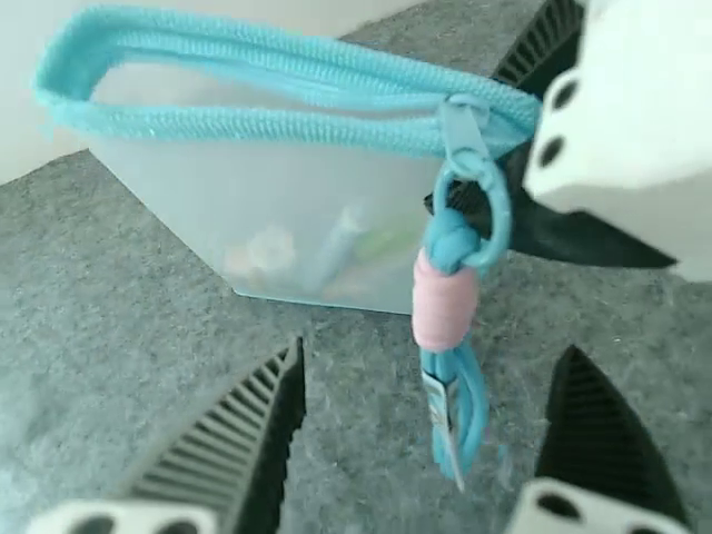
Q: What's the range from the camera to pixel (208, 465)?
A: About 0.086 m
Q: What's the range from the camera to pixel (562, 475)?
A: About 0.084 m
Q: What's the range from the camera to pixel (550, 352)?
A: About 0.259 m
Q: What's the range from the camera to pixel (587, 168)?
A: About 0.070 m
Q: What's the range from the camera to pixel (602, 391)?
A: About 0.102 m
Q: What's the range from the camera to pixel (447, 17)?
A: About 0.389 m
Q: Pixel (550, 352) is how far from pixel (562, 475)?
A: About 0.187 m
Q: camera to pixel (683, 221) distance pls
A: About 0.070 m
